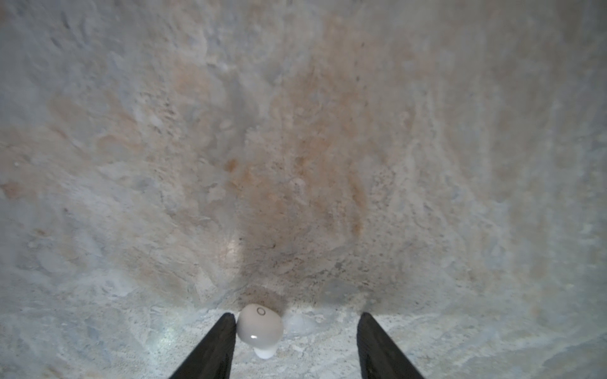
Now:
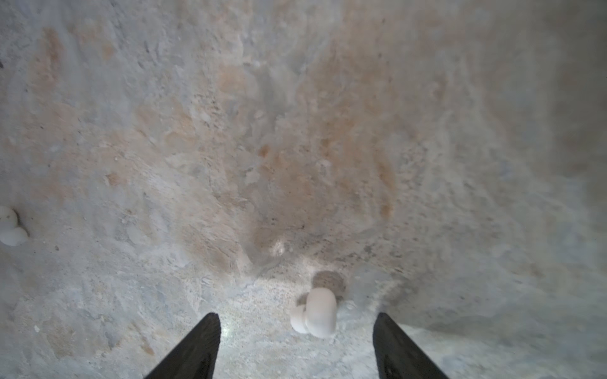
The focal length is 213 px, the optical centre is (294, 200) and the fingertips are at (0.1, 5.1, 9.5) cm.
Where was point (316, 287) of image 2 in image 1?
[286, 305]
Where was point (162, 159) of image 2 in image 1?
[92, 168]
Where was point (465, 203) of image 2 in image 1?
[424, 222]
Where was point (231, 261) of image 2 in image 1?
[189, 286]
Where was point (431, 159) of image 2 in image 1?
[399, 183]
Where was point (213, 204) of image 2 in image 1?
[166, 223]
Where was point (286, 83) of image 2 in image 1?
[258, 94]
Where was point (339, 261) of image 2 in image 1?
[310, 278]
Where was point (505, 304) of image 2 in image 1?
[449, 305]
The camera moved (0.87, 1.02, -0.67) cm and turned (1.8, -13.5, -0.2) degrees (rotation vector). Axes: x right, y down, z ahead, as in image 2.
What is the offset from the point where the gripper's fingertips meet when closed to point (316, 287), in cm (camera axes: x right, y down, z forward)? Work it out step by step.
In image 1: (286, 305)
Lens distortion: small
With the camera's turn undone = (286, 305) rotated by (-1.8, 13.5, 0.2) degrees = (337, 316)
Disparity in y = 316 - 287 = 29 px
Pixels from centre = 316 - 200 = 116 px
Depth = (focal length * move down - pixels from centre * move ahead) / disparity = (213 * 1.02 - 116 * (-0.67)) / 29 = (217.26 - (-77.72)) / 29 = 294.98 / 29 = 10.2 cm
Right of the camera ~ 1.1 cm
Down from the camera ~ 3.9 cm
Offset = (right, down, depth) - fingertips = (1.1, 3.9, 10.2) - (0.1, 5.1, 9.5) = (1.0, -1.2, 0.7) cm
Between the fingers? maybe
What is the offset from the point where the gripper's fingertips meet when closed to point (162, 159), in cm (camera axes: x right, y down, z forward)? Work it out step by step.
In image 1: (92, 168)
Lens distortion: small
With the camera's turn undone = (92, 168) rotated by (-1.8, 13.5, 0.2) degrees = (172, 179)
Disparity in y = 179 - 159 = 20 px
Pixels from centre = 179 - 200 = -21 px
Depth = (focal length * move down - pixels from centre * move ahead) / disparity = (213 * 1.02 - (-21) * (-0.67)) / 20 = (217.26 - 14.07) / 20 = 203.19 / 20 = 10.2 cm
Right of the camera = (x - centre x) * depth / focal length = (162 - 294) * 10.2 / 213 = -6.3 cm
Down from the camera = (y - centre y) * depth / focal length = (159 - 200) * 10.2 / 213 = -2.0 cm
Offset = (right, down, depth) - fingertips = (-6.3, -2.0, 10.2) - (0.1, 5.1, 9.5) = (-6.4, -7.1, 0.7) cm
Between the fingers? no
